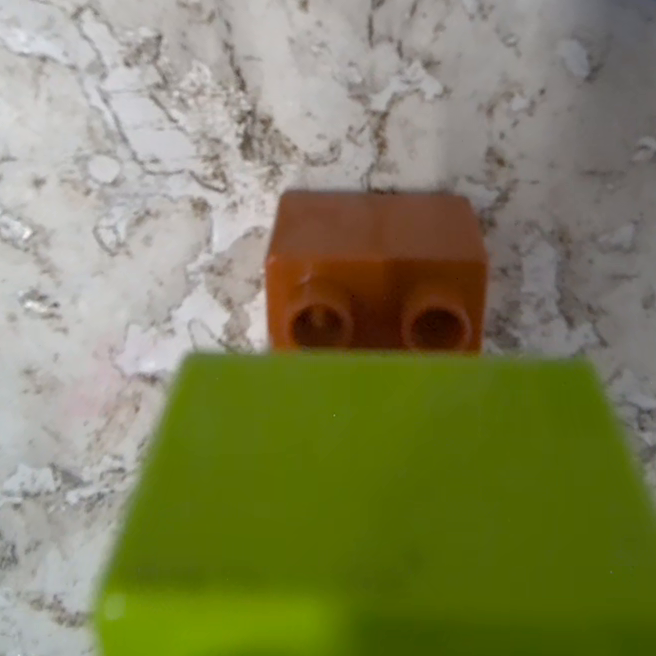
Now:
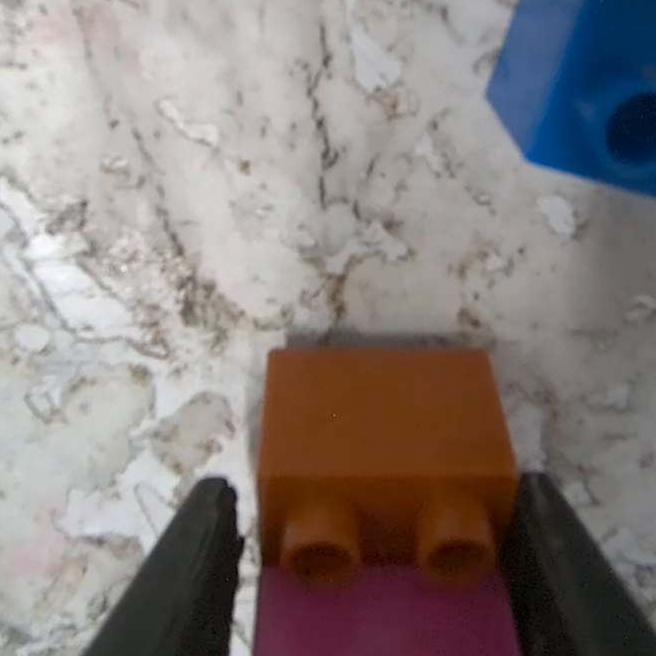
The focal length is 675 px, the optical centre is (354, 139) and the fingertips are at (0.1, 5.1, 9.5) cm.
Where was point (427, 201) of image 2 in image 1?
[462, 41]
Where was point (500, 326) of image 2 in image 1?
[522, 165]
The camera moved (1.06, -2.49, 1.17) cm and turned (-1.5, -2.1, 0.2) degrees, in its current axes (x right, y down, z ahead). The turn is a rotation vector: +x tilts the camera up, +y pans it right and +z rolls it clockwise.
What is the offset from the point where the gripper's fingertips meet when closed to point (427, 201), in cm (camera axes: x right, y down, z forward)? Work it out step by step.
In image 1: (462, 41)
Lens distortion: small
Without the rotation = (462, 41) rotated by (1.5, 2.1, -0.2) degrees = (488, 22)
Shift in y = 22 − 201 = -179 px
Pixels from centre = 22 − 139 = -117 px
Depth = (focal length × move down − pixels from centre × move ahead) / shift = (675 × (-2.49) − (-117) × 1.17) / (-179) = (-1680.75 − (-136.89)) / (-179) = -1543.86 / (-179) = 8.6 cm
Right of the camera = (x − centre x) × depth / focal length = (427 − 354) × 8.6 / 675 = 0.9 cm
Down from the camera = (y − centre y) × depth / focal length = (201 − 139) × 8.6 / 675 = 0.8 cm
From the fingertips = (right, down, depth) − fingertips = (0.9, 0.8, 8.6) − (0.1, 5.1, 9.5) = (0.8, -4.3, -0.9) cm
If I closed now, would that point be between the fingertips? no
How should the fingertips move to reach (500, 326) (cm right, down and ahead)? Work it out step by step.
In image 1: (522, 165)
Lens distortion: small
Without the rotation = (522, 165) rotated by (1.5, 2.1, -0.2) degrees = (548, 147)
Shift in y = 147 − 326 = -179 px
Pixels from centre = 147 − 139 = 8 px
Depth = (focal length × move down − pixels from centre × move ahead) / shift = (675 × (-2.49) − 8 × 1.17) / (-179) = (-1680.75 − 9.36) / (-179) = -1690.11 / (-179) = 9.4 cm
Right of the camera ≈ 2.0 cm
Down from the camera ≈ 2.4 cm
From the fingertips = (right, down, depth) − fingertips = (2.0, 2.4, 9.4) − (0.1, 5.1, 9.5) = (1.9, -2.7, -0.1) cm
If I closed now, would that point be between the fingertips? no
